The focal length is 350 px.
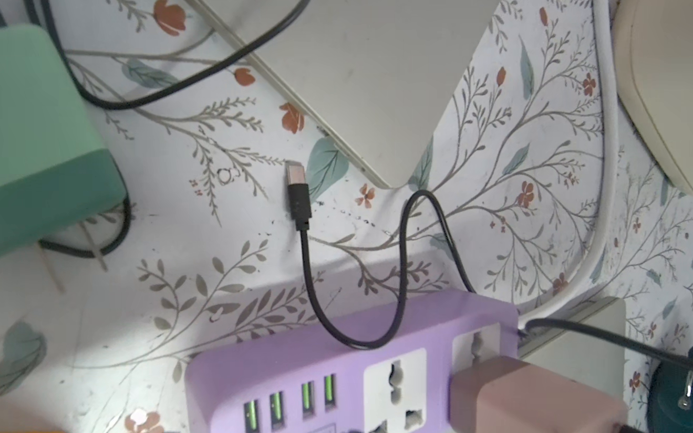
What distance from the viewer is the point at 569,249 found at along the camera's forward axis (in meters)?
0.262

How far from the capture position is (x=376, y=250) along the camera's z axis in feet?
0.548

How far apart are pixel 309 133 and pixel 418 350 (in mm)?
94

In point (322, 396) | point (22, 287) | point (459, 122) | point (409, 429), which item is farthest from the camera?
point (459, 122)

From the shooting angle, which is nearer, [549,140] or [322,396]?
[322,396]

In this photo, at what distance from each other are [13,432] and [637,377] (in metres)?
0.427

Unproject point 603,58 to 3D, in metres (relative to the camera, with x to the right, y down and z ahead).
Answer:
(0.150, -0.088, 0.263)

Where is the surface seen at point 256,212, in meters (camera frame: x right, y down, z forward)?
(-0.035, -0.001, 0.132)

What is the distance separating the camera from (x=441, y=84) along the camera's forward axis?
0.177 meters

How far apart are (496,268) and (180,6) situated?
0.644ft

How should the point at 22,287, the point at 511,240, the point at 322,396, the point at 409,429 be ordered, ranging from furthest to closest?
the point at 511,240 → the point at 409,429 → the point at 322,396 → the point at 22,287

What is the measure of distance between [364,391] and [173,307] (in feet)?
0.254

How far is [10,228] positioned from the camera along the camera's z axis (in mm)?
74

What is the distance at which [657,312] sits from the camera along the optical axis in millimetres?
344

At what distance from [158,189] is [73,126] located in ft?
0.103

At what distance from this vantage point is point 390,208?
0.561 ft

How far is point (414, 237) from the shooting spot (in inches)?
7.12

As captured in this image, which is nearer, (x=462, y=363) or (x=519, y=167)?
(x=462, y=363)

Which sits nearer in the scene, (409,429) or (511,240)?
(409,429)

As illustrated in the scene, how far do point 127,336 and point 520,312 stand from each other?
22.0cm

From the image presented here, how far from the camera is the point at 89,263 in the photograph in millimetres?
98

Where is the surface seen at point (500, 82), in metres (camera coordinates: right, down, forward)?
(0.076, -0.064, 0.212)

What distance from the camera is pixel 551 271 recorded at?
0.825 ft
